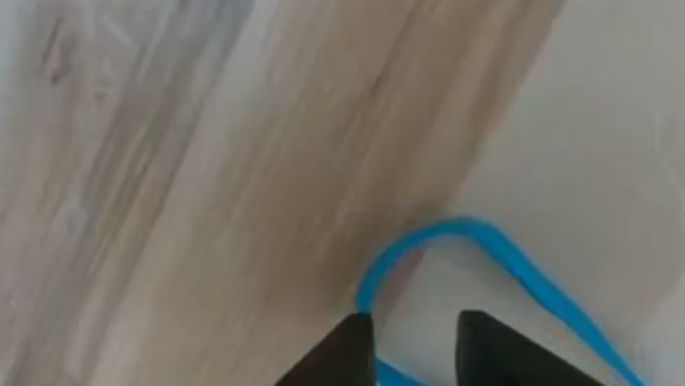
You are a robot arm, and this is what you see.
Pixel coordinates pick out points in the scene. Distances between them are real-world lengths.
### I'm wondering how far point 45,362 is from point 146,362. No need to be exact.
approx. 2 centimetres

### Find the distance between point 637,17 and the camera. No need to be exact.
approx. 10 centimetres

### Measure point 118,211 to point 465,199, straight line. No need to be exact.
approx. 6 centimetres

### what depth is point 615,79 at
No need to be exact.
approx. 11 centimetres

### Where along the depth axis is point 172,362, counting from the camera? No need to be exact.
approx. 12 centimetres

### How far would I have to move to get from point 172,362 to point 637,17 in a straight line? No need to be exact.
approx. 10 centimetres

